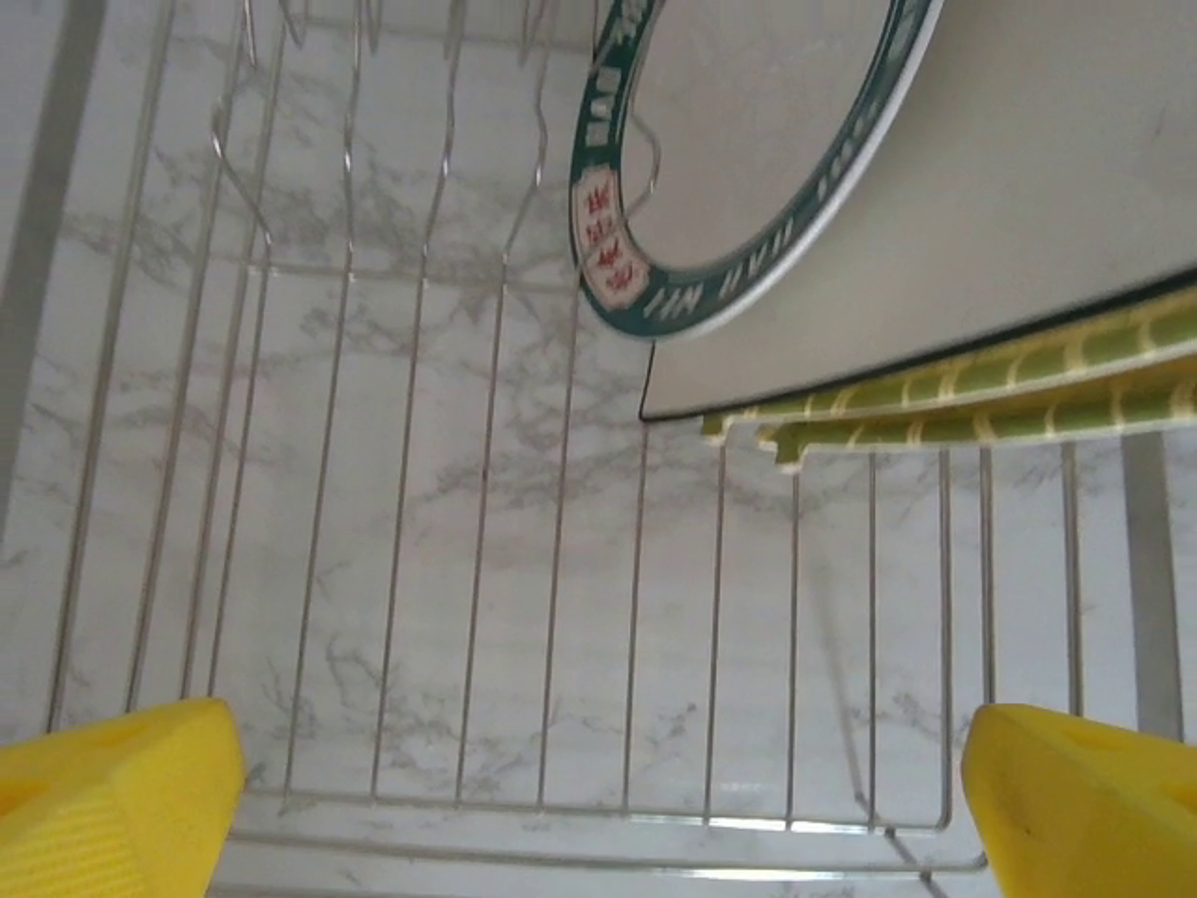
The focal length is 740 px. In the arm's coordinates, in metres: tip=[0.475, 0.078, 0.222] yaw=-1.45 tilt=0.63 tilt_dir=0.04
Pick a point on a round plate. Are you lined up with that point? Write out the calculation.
Round plate: pixel (749, 131)
Spot straight below the gripper: (574, 648)
Offset right in the image ≈ 0.051 m
Offset up in the image ≈ 0.163 m
Image right, in the arm's axes = (cos(yaw), sin(yaw)) = (cos(-1.45), sin(-1.45)) = (0.121, -0.993)
Image up, in the arm's axes = (-sin(yaw), cos(yaw)) = (0.993, 0.121)
Move = offset right · image right + offset up · image up = 0.051 · (0.121, -0.993) + 0.163 · (0.993, 0.121) = (0.168, -0.031) m
Target = tip + move = (0.475, 0.078) + (0.168, -0.031) = (0.643, 0.047) m
Distance to move = √(0.168² + (-0.031)²) = 0.171 m
Lined up (within 0.02 m)? 0.171 ≥ 0.02, so no
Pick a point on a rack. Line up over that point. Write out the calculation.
Rack: pixel (470, 564)
Spot straight below the gripper: (574, 648)
Offset right in the image ≈ -0.042 m
Offset up in the image ≈ 0.033 m
Image right, in the arm's axes = (cos(yaw), sin(yaw)) = (cos(-1.45), sin(-1.45)) = (0.121, -0.993)
Image up, in the arm's axes = (-sin(yaw), cos(yaw)) = (0.993, 0.121)
Move = offset right · image right + offset up · image up = -0.042 · (0.121, -0.993) + 0.033 · (0.993, 0.121) = (0.028, 0.046) m
Target = tip + move = (0.475, 0.078) + (0.028, 0.046) = (0.503, 0.124) m
Distance to move = √(0.028² + 0.046²) = 0.054 m
Already lined up (within 0.02 m)? 0.054 ≥ 0.02, so no
